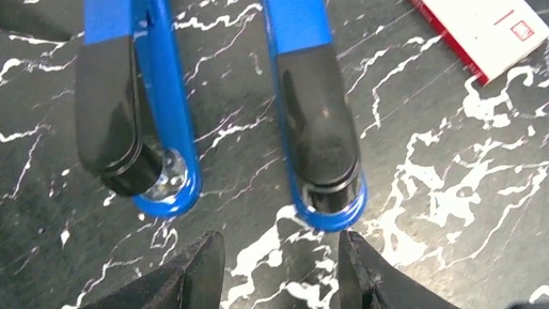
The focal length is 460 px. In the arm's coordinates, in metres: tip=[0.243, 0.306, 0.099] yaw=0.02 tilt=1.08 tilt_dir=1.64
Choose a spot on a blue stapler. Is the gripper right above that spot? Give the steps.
Blue stapler: pixel (134, 119)
Spot straight below the gripper: (303, 255)
Offset right in the picture: about -0.060 m
Offset up in the picture: about 0.051 m
Picture right, in the arm's axes = (cos(yaw), sin(yaw)) = (cos(0.02), sin(0.02)) = (1.000, 0.020)
Picture up, in the arm's axes = (-sin(yaw), cos(yaw)) = (-0.020, 1.000)
Move = offset right * picture right + offset up * picture up = -0.060 * (1.000, 0.020) + 0.051 * (-0.020, 1.000) = (-0.061, 0.050) m
Target = tip + move = (0.243, 0.306) + (-0.061, 0.050) = (0.182, 0.356) m
Length of the move = sqrt((-0.061)^2 + 0.050^2) = 0.079 m
Lined up (within 0.02 m)? 0.079 >= 0.02, so no
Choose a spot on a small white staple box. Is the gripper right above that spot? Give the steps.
Small white staple box: pixel (467, 1)
Spot straight below the gripper: (303, 255)
Offset right in the picture: about 0.087 m
Offset up in the picture: about 0.125 m
Picture right, in the arm's axes = (cos(yaw), sin(yaw)) = (cos(0.02), sin(0.02)) = (1.000, 0.020)
Picture up, in the arm's axes = (-sin(yaw), cos(yaw)) = (-0.020, 1.000)
Move = offset right * picture right + offset up * picture up = 0.087 * (1.000, 0.020) + 0.125 * (-0.020, 1.000) = (0.084, 0.127) m
Target = tip + move = (0.243, 0.306) + (0.084, 0.127) = (0.327, 0.433) m
Length of the move = sqrt(0.084^2 + 0.127^2) = 0.152 m
Lined up (within 0.02 m)? 0.152 >= 0.02, so no
